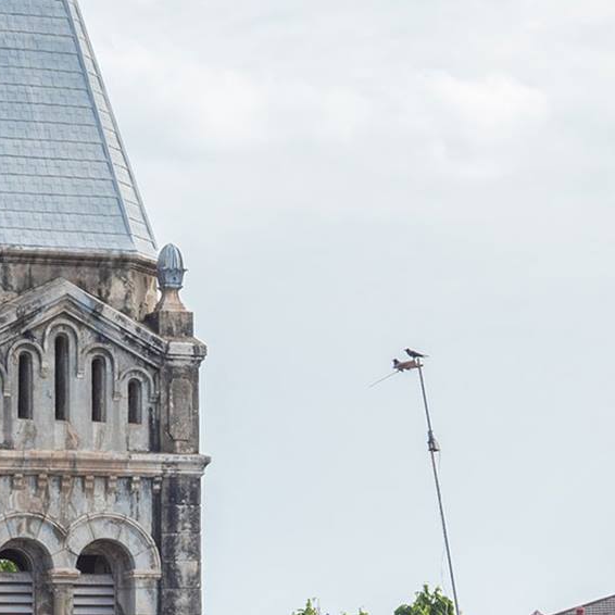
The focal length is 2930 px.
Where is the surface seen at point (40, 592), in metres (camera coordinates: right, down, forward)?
(-4.46, 4.77, 48.86)

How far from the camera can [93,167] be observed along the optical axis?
50.8m

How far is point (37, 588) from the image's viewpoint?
48.9 m

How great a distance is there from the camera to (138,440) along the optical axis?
1948 inches

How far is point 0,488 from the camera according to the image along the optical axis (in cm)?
4832

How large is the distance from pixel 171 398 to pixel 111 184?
13.1ft

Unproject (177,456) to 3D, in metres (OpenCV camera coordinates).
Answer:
(-2.19, 2.53, 49.53)

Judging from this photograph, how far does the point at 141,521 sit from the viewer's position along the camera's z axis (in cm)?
4928

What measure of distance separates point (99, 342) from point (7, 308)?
1.78 metres

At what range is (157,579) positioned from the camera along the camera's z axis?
49.2 meters

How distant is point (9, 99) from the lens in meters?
50.8

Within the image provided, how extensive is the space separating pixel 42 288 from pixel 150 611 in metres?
5.72

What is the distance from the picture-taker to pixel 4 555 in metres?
51.3

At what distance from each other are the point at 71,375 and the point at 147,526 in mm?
2857

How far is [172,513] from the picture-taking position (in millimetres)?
49463

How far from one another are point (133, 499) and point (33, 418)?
7.27ft

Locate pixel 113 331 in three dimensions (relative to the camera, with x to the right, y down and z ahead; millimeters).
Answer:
(-3267, 410, 49348)

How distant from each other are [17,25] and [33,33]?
1.00 feet
